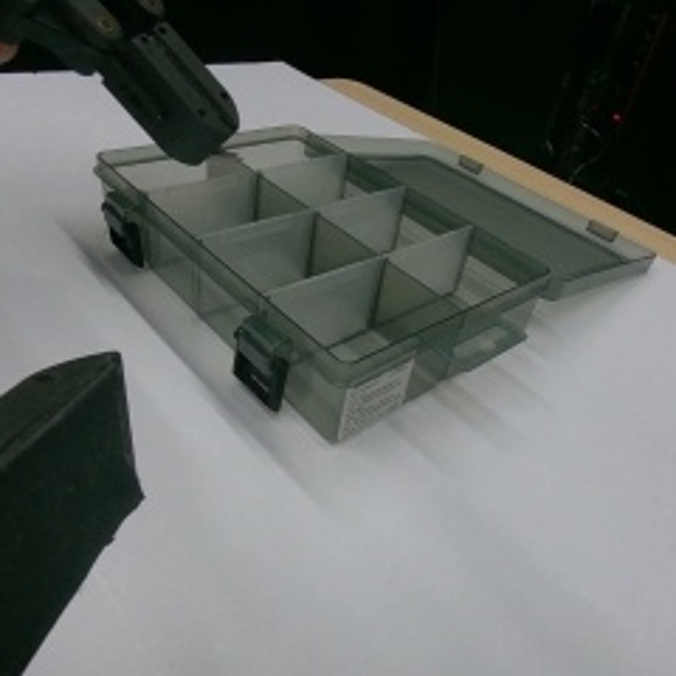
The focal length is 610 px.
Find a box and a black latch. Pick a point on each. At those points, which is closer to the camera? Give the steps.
Box: pixel (364, 260), depth ≈ 27.9 cm
Black latch: pixel (263, 347), depth ≈ 22.5 cm
Compare the depths: 22.5 < 27.9
Closer to the camera: black latch
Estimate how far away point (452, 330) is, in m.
0.239
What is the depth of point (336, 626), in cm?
17.8
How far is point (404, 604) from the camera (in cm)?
18.7
